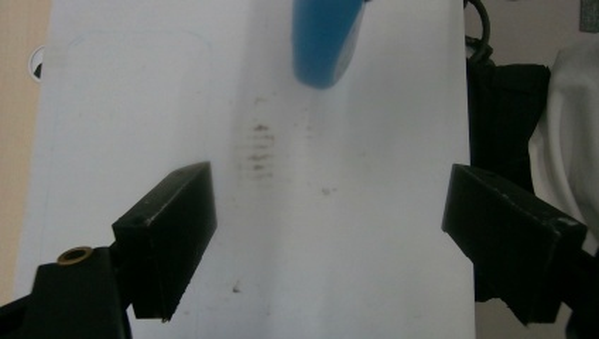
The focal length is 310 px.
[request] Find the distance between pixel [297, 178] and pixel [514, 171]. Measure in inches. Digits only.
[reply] 12.9
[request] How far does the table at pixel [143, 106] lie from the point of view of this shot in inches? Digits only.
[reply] 14.1
